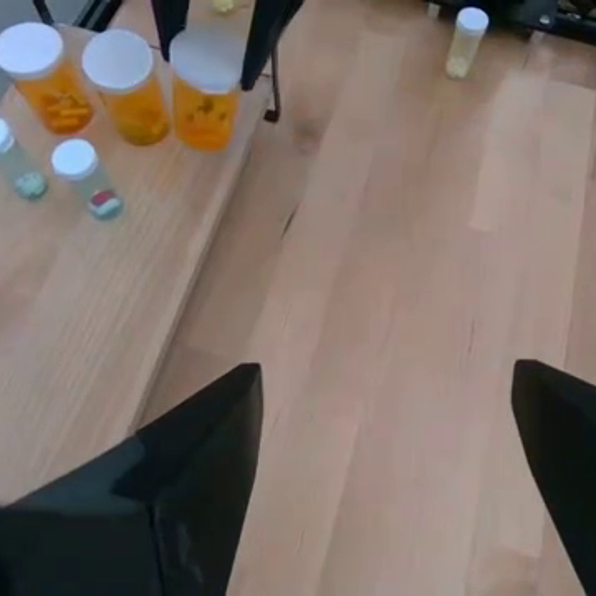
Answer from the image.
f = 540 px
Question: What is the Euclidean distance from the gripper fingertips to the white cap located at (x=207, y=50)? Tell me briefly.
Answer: Something like 28.0 cm.

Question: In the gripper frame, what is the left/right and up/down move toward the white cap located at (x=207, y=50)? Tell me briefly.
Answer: You'd move 9.4 cm left and 8.0 cm up.

